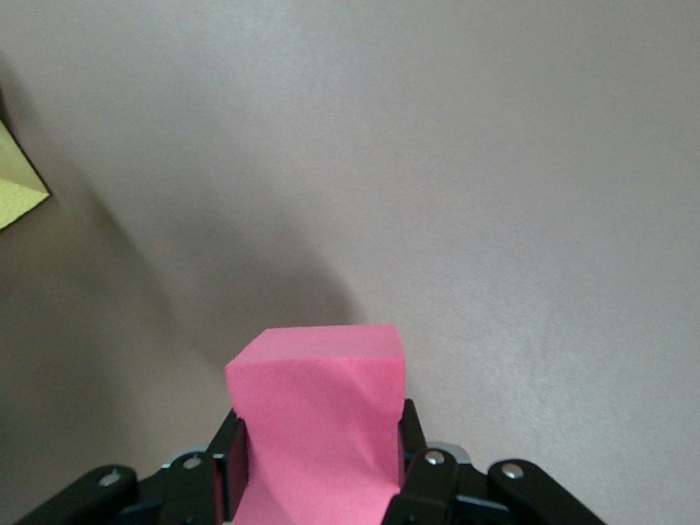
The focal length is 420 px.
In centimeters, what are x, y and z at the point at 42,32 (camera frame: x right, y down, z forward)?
(-18.5, -13.8, 25.0)

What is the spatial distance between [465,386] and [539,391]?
4.2cm

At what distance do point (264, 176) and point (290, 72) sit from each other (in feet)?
0.206

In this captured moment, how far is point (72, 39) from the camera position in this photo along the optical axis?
0.250 meters

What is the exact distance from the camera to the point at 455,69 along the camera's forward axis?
0.243 meters

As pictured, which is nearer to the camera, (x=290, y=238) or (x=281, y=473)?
(x=281, y=473)

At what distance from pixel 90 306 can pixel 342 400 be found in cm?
18.6

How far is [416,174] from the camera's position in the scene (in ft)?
0.794

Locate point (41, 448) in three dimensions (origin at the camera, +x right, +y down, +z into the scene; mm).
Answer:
(-182, 108, 245)

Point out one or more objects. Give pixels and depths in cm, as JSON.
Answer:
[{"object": "deep pink block", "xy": [316, 422], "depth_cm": 14.0}]

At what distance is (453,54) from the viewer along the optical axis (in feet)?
0.797

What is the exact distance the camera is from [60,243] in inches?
9.73

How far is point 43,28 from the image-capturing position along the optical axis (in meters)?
0.250

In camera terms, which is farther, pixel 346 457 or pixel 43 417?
pixel 43 417

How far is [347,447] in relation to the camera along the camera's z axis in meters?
0.139

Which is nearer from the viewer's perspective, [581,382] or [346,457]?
[346,457]

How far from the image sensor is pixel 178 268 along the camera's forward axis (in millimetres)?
245

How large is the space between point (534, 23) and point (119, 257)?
0.906 feet
